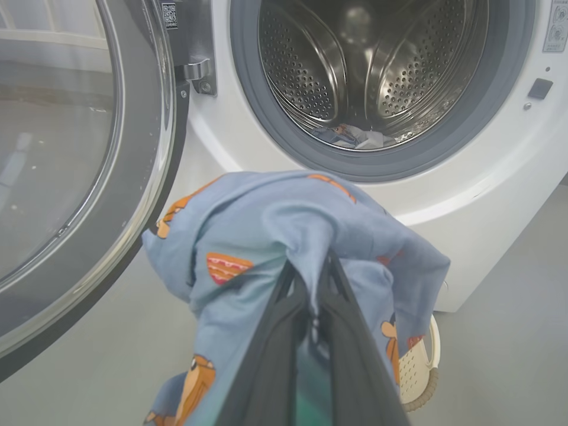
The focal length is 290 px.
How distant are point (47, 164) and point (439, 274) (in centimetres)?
28.7

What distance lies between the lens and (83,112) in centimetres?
24.1

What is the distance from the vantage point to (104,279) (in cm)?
21.2

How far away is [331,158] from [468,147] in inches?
7.25

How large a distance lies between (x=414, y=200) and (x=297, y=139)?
7.69 inches

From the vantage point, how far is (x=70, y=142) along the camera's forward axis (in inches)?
9.52

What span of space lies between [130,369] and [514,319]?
0.747m

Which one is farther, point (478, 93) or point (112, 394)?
point (112, 394)

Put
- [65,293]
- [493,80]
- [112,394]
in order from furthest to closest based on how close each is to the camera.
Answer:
[112,394], [493,80], [65,293]

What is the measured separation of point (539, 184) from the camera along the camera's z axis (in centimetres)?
35.3

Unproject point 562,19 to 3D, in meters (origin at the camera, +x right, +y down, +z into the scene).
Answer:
(0.287, -0.202, 0.250)

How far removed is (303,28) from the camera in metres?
0.572

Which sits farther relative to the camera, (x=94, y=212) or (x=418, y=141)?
(x=418, y=141)

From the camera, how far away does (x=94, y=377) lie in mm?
478

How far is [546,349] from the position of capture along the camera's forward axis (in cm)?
52.2

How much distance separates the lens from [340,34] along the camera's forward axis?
0.576 metres

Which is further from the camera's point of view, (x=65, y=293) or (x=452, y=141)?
(x=452, y=141)

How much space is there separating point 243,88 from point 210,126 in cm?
6.8

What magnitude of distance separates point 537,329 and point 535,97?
52.4 cm

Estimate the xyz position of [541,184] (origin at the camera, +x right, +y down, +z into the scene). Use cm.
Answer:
(35.2, -3.9, 35.3)

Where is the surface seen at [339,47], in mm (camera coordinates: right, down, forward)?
(114, -349, 589)

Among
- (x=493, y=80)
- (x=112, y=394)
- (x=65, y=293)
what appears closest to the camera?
(x=65, y=293)

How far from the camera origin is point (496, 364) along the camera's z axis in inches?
19.64
